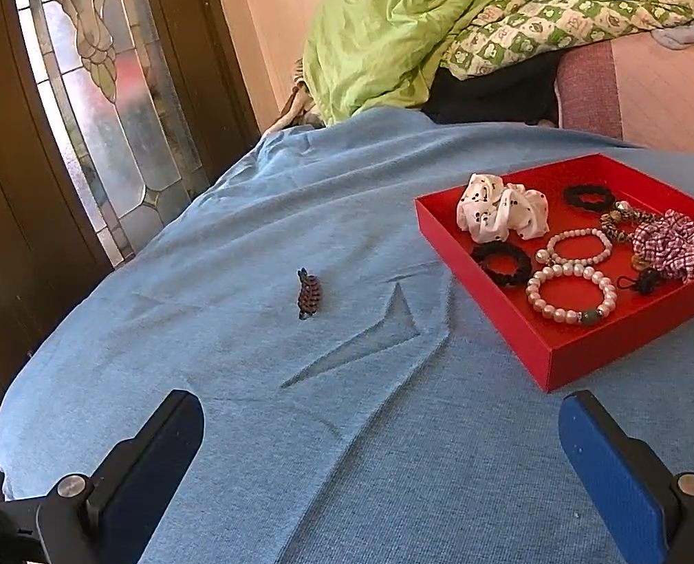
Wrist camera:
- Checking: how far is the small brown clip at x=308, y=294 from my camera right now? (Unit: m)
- Approx. 0.353 meters
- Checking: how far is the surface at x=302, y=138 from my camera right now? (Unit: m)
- Approx. 0.714 meters
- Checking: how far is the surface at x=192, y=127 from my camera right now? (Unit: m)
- Approx. 1.024 meters
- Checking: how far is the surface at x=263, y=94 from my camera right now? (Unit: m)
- Approx. 1.176 meters
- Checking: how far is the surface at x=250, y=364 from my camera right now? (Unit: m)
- Approx. 0.301 meters
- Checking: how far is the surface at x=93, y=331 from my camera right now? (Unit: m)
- Approx. 0.393 meters
